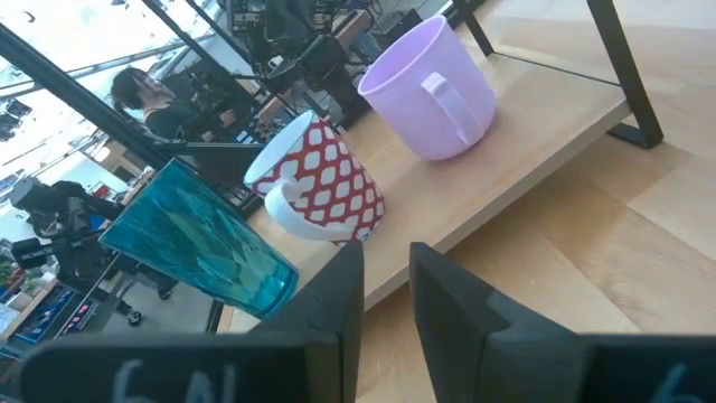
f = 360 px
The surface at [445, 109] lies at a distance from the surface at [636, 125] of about 13.2 centimeters.
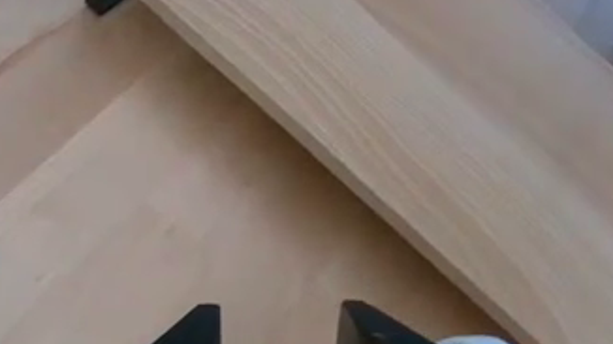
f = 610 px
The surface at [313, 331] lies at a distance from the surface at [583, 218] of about 16.6 centimeters.
